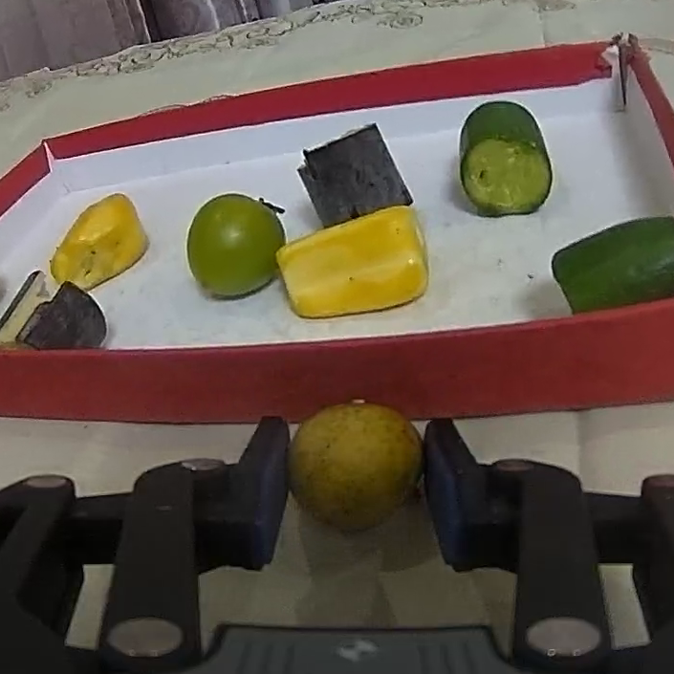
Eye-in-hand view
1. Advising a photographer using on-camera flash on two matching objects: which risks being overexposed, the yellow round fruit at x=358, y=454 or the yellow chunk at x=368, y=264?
the yellow round fruit
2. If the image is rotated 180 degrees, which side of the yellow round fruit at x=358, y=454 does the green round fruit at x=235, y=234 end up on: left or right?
right
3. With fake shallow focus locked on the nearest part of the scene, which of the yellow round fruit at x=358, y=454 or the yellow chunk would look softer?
the yellow chunk
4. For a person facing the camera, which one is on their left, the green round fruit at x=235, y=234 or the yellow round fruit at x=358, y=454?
the yellow round fruit
